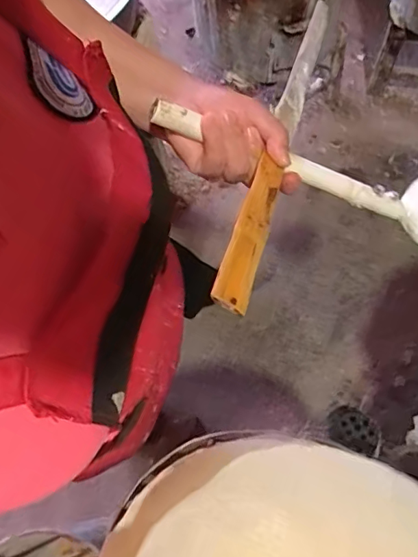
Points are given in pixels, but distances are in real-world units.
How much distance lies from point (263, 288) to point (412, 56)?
100.1 cm

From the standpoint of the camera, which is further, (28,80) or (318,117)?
(318,117)

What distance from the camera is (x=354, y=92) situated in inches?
58.70

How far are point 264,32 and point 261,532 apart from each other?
3.366 feet

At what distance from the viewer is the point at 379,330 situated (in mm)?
1306

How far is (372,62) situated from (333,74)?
23.2cm

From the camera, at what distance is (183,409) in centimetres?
126.7

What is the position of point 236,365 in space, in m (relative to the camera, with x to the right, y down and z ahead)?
(0.070, 0.220, 1.317)

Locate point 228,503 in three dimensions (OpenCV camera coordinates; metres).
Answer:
(0.019, 0.205, 0.481)

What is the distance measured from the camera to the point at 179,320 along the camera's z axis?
89.5 cm

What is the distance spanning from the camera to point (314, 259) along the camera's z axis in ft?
4.532

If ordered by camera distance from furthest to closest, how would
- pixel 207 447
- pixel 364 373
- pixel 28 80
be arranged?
1. pixel 364 373
2. pixel 207 447
3. pixel 28 80

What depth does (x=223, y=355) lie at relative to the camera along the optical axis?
52.24 inches

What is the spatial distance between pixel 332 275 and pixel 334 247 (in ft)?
0.253

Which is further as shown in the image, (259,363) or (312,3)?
(259,363)

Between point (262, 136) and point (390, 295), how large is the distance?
1.041m

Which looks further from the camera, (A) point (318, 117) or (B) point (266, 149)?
(A) point (318, 117)

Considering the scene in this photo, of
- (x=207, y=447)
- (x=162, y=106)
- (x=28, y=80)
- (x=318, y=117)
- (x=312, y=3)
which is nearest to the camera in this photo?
(x=28, y=80)

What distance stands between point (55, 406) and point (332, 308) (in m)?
1.111

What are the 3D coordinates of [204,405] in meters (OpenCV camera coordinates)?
(-0.010, 0.310, 1.274)

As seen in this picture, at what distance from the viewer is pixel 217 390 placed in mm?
1296

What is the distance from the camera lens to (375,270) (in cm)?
135.5

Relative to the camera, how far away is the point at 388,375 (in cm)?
126.0
